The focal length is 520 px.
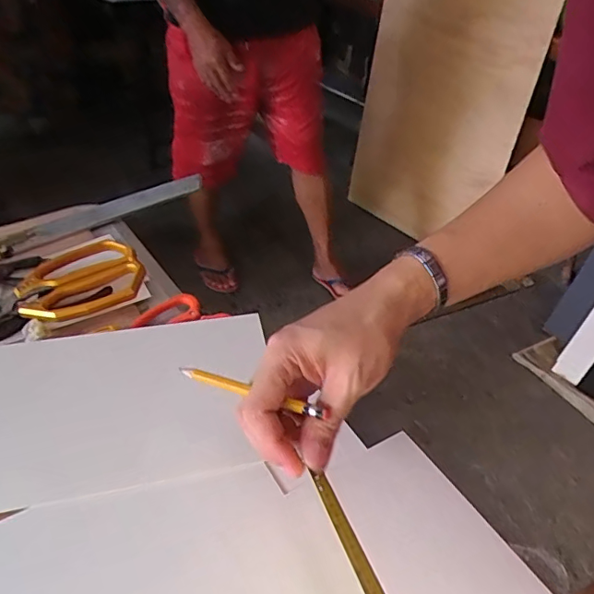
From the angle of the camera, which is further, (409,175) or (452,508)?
(409,175)

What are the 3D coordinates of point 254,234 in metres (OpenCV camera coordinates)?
(-0.162, -0.236, 1.954)

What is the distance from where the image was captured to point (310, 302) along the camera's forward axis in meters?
1.846

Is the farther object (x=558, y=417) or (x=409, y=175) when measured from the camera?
(x=409, y=175)

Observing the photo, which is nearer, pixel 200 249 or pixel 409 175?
pixel 200 249

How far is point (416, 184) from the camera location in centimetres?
206.3

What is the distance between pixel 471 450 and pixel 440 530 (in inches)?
38.95

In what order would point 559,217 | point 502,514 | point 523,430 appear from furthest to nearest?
point 523,430, point 502,514, point 559,217

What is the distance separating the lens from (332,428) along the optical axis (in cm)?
31.5

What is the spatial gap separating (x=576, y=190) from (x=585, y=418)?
1.173m

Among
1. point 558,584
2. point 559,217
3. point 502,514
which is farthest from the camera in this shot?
point 502,514

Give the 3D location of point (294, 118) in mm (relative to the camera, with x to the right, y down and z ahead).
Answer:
(-7, -512, 1482)

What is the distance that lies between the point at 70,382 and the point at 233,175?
1.302m

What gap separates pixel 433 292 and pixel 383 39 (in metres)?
1.850

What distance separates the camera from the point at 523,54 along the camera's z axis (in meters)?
1.505

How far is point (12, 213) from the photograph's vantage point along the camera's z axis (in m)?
2.426

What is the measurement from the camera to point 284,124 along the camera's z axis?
1.471m

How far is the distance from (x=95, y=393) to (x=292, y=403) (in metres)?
0.195

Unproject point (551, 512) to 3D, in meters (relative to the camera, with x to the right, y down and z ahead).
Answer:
(0.548, 0.464, 1.114)

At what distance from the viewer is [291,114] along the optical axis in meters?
1.458

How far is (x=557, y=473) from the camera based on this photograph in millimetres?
1177

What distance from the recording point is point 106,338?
44.0 centimetres

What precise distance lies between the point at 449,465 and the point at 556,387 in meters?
0.421
